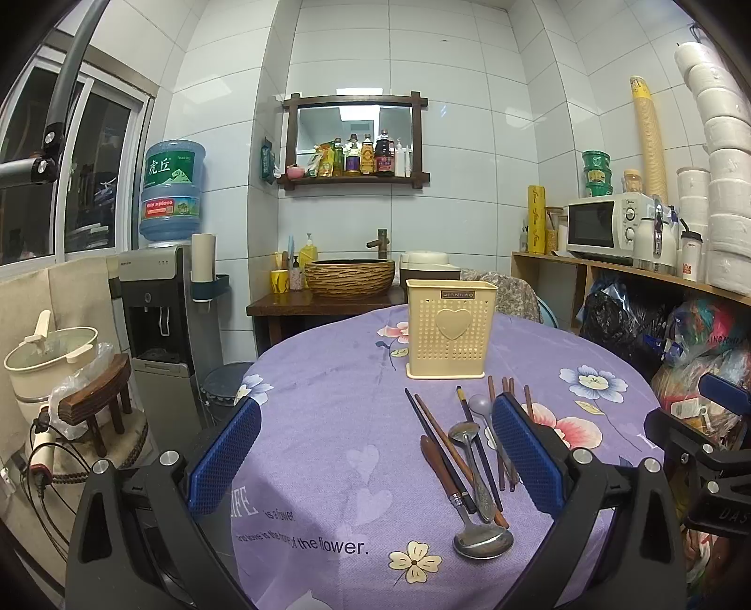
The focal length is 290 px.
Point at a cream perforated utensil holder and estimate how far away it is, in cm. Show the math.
Location: (449, 312)
Edge pixels: (408, 329), (490, 330)
Span in the image = sqrt((490 - 408)^2 + (330 - 329)^2) = 82 px
Physical span ≈ 13.0 cm
Depth = focal length * physical span / span in the image = 290 * 13.0 / 82 = 46.0 cm
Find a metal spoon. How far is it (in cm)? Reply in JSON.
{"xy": [463, 433], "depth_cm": 29.6}
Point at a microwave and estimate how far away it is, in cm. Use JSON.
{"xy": [603, 225], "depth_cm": 82.4}
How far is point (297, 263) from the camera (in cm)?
132.2
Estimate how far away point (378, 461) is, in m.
0.27
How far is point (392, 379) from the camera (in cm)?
45.7
